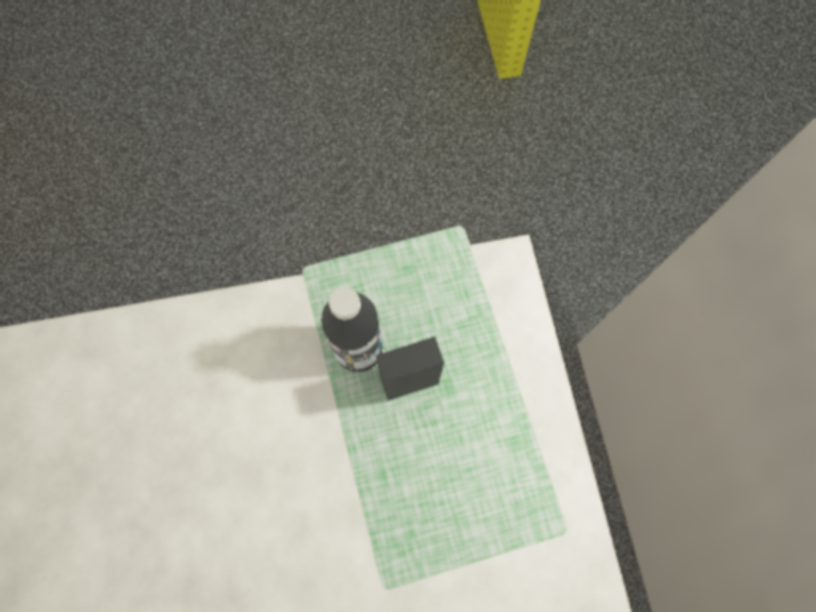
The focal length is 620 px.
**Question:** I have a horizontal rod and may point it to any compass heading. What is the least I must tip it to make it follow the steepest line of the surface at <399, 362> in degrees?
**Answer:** approx. 0°

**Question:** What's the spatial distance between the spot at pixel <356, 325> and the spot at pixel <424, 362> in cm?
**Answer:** approx. 9 cm

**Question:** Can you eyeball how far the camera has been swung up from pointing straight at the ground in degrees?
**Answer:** approx. 18°

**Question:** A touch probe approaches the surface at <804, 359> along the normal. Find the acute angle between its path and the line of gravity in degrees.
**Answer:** approx. 90°

